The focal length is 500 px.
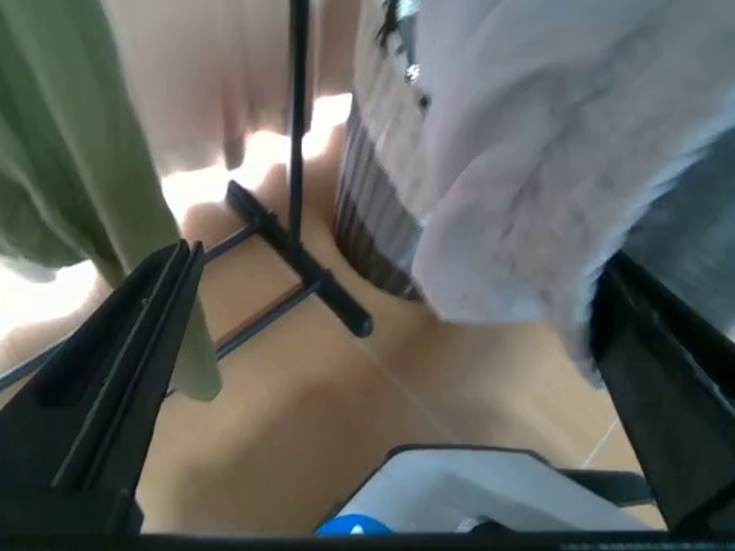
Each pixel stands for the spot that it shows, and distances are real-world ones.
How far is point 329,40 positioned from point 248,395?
2.084 feet

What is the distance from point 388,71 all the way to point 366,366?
0.457 m

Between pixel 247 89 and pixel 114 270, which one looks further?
pixel 247 89

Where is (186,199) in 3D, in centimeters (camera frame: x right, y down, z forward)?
(-33.1, -13.8, 89.6)

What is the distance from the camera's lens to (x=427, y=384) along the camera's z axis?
2.659 feet

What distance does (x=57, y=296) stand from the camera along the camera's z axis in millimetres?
781

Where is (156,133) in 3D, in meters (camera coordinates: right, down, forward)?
(-0.322, -0.216, 0.747)

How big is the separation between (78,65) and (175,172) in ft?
2.288

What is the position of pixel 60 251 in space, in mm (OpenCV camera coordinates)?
(-252, -19, 396)

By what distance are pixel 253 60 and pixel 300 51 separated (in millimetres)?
287

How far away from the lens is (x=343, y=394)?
2.557ft

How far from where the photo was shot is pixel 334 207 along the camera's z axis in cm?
96.6

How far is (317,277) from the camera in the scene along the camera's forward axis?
0.871 metres

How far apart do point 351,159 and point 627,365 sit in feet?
2.127

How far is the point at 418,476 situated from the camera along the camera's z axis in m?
0.485

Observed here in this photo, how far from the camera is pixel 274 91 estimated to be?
868mm

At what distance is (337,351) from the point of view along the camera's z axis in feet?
2.673

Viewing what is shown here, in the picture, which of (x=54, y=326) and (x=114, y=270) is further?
(x=54, y=326)

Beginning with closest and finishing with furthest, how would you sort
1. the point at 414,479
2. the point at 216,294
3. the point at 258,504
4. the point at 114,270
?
the point at 114,270 → the point at 414,479 → the point at 258,504 → the point at 216,294

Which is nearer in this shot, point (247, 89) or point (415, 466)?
point (415, 466)

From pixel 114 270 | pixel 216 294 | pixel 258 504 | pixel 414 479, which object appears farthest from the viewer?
pixel 216 294

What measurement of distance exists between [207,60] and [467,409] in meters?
0.665

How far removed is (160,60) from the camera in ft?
2.203
